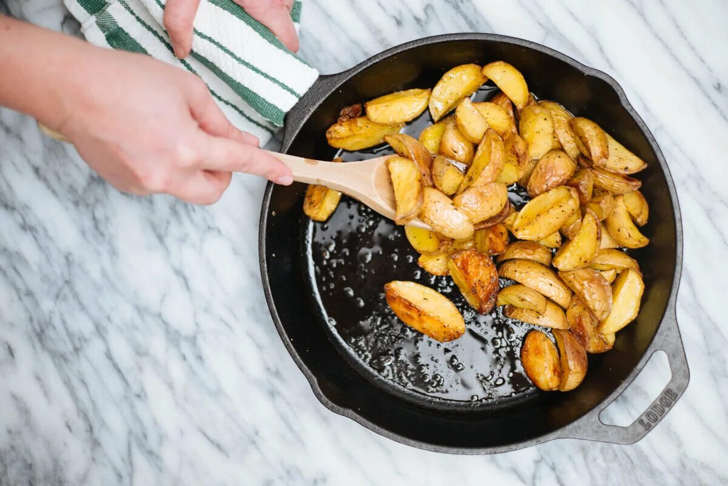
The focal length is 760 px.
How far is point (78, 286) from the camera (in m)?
0.616
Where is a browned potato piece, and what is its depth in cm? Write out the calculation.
Position in the image: (424, 310)
Edge pixels: (384, 285), (463, 333)
Apparent span = sqrt((463 - 384)**2 + (333 - 285)**2) = 92 px
Physical span ~ 6.9 cm
Depth = focal length * physical span / apparent span = 760 * 6.9 / 92 = 57.0 cm
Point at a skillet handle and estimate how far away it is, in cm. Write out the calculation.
Position in the image: (655, 407)
Edge pixels: (601, 441), (683, 348)
Apparent span = sqrt((683 - 601)**2 + (441 - 348)**2) = 124 px
Physical span ~ 8.6 cm
Depth = focal length * physical span / apparent span = 760 * 8.6 / 124 = 52.7 cm
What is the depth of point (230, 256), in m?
0.611
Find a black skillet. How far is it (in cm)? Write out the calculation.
Position in the image: (378, 254)
Edge pixels: (285, 141), (647, 432)
Apparent span = sqrt((647 - 285)**2 + (432 - 141)**2) = 464 px
Physical span ~ 35.9 cm
Depth = focal length * physical span / apparent span = 760 * 35.9 / 464 = 58.8 cm
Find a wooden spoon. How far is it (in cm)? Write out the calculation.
Position in the image: (335, 178)
Edge pixels: (40, 126), (428, 228)
Apparent span = sqrt((428 - 40)**2 + (228 - 126)**2) = 401 px
Physical span ~ 29.1 cm
Depth = focal length * physical span / apparent span = 760 * 29.1 / 401 = 55.2 cm
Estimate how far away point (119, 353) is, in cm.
61.5
